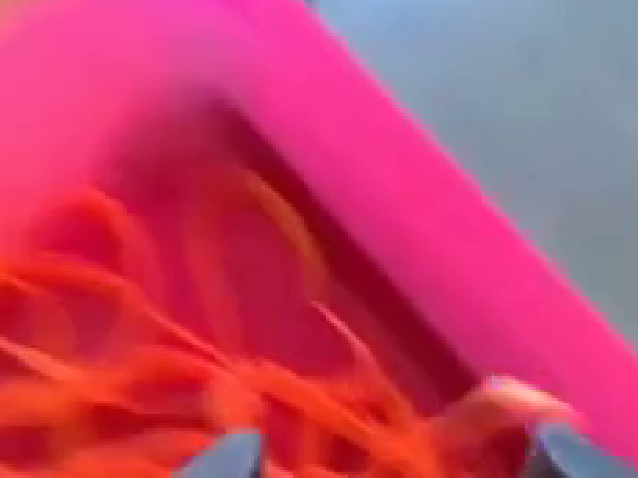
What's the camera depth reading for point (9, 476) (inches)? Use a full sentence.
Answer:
Point (9, 476) has a depth from the camera of 7.8 inches.
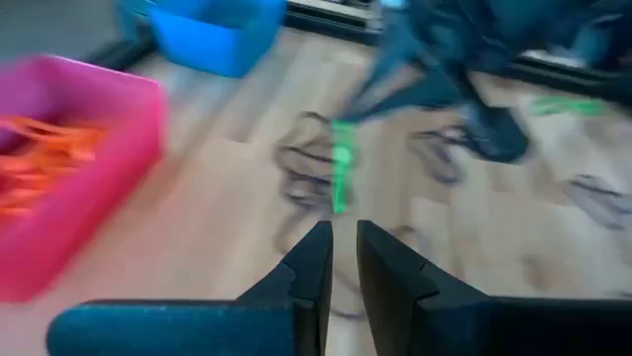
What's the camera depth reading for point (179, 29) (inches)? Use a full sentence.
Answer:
Point (179, 29) has a depth from the camera of 15.1 inches.
